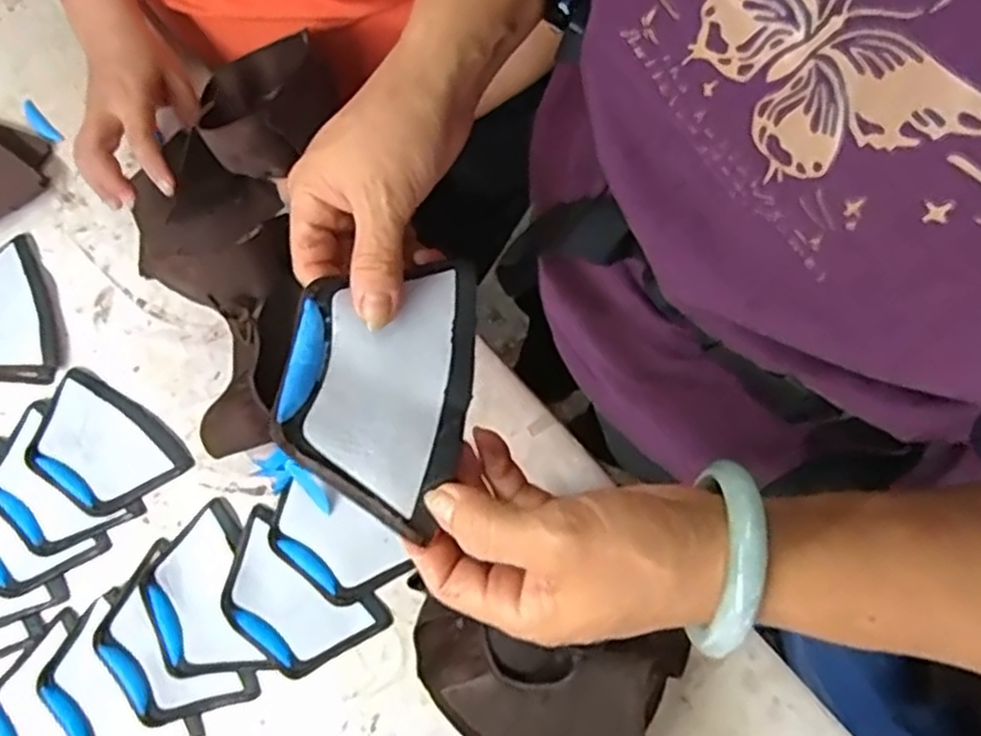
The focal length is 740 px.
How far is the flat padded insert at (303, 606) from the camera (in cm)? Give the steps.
Edges: (247, 522), (385, 629)
Actual span ≈ 12.3 cm
Apparent span = sqrt((385 - 247)^2 + (629 - 522)^2) = 175 px
Distance from the camera = focal length * actual span / apparent span = 740 * 12.3 / 175 = 52.0 cm
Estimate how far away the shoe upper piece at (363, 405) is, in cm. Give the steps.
Edges: (423, 272), (423, 545)
Actual span ≈ 11.8 cm
Apparent span = 545 - 272 = 273 px
Distance from the camera = focal length * actual span / apparent span = 740 * 11.8 / 273 = 32.0 cm
